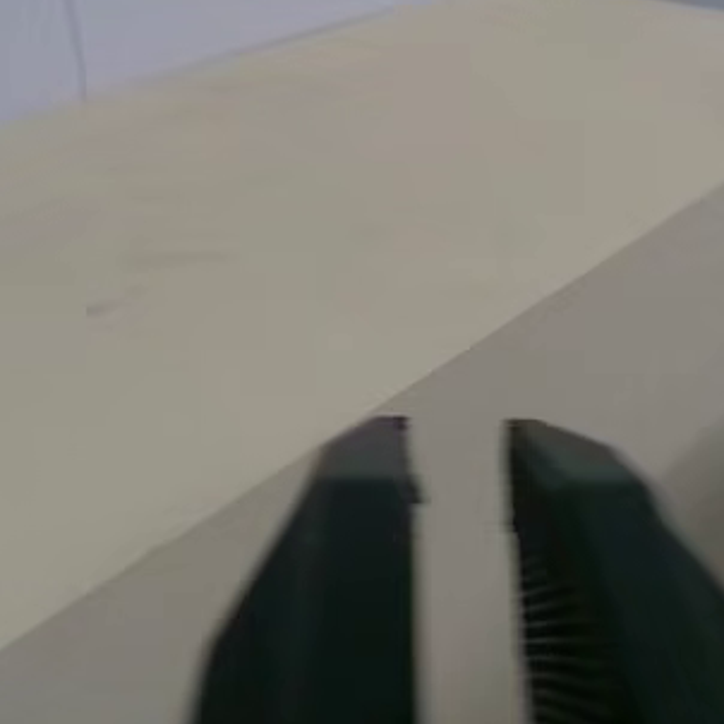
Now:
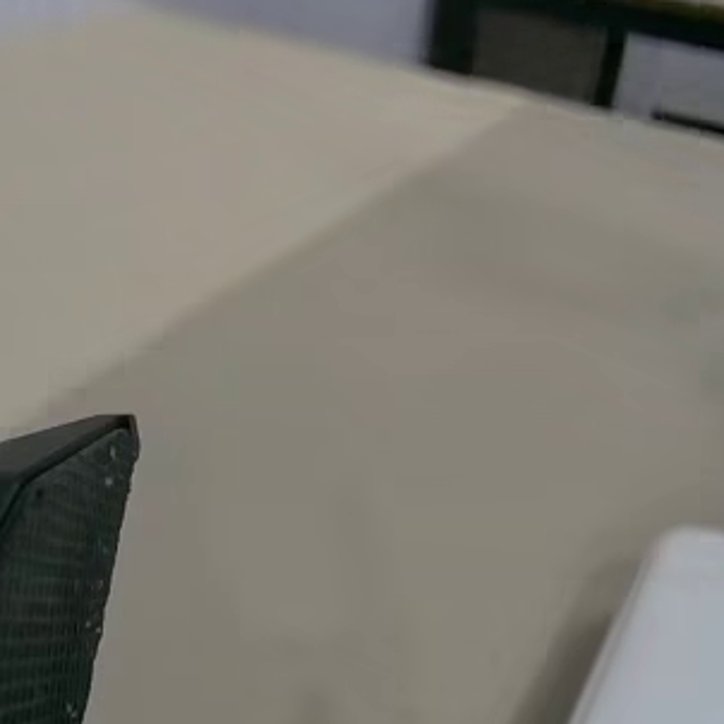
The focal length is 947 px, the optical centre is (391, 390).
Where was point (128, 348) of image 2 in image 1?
[600, 265]
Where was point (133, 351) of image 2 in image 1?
[604, 267]
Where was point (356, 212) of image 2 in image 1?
out of view
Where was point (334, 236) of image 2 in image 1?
out of view
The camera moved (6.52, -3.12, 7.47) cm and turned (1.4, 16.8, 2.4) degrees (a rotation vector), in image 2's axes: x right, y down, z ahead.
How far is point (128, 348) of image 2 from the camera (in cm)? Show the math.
Same point in image 1: (600, 265)
Lens distortion: small
Corrected for the turn = (600, 265) rotated by (-1.4, -16.8, -2.4) degrees = (314, 288)
Shift in x = 314 − 128 = 186 px
Pixels from centre = 314 − 391 = -77 px
Depth = (focal length × move right − pixels from centre × move ahead) / shift = (947 × 6.52 − (-77) × 7.47) / 186 = (6174.44 − (-575.19)) / 186 = 6749.63 / 186 = 36.3 cm
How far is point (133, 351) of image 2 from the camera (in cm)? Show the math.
Same point in image 1: (604, 267)
Lens distortion: small
Corrected for the turn = (604, 267) rotated by (-1.4, -16.8, -2.4) degrees = (318, 290)
Shift in x = 318 − 133 = 185 px
Pixels from centre = 318 − 391 = -73 px
Depth = (focal length × move right − pixels from centre × move ahead) / shift = (947 × 6.52 − (-73) × 7.47) / 185 = (6174.44 − (-545.31)) / 185 = 6719.75 / 185 = 36.3 cm
